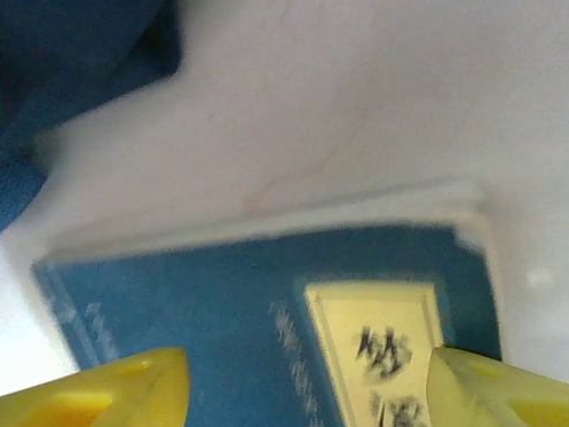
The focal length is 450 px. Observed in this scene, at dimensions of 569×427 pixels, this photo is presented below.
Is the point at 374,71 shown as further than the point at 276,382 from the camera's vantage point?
No

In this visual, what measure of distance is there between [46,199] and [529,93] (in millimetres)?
132

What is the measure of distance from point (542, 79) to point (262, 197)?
0.222ft

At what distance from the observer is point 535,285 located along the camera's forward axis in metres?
0.10

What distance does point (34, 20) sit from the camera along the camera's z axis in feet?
0.25

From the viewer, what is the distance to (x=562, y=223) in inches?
3.78

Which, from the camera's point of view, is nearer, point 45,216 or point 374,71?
point 374,71

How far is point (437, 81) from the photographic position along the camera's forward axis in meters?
0.09

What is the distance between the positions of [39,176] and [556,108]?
12.8cm

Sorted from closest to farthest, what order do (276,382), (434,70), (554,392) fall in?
(554,392) → (434,70) → (276,382)

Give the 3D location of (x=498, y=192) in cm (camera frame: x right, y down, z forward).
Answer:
(4.8, -0.5, 9.8)

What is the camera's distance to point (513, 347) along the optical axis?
10.9cm

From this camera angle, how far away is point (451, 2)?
8.8 centimetres

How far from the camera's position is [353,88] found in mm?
99

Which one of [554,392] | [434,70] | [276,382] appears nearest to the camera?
[554,392]

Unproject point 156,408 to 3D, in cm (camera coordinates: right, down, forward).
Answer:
(-2.2, 3.3, 7.7)

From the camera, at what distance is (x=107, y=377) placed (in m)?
0.08

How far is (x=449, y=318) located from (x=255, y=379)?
0.191 ft

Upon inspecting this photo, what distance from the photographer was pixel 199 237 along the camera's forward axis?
12.5cm

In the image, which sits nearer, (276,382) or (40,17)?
(40,17)

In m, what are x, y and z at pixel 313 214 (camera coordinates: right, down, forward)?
(0.007, 0.000, 0.113)

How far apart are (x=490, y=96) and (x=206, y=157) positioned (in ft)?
0.22

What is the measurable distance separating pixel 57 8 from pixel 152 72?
1.09 inches
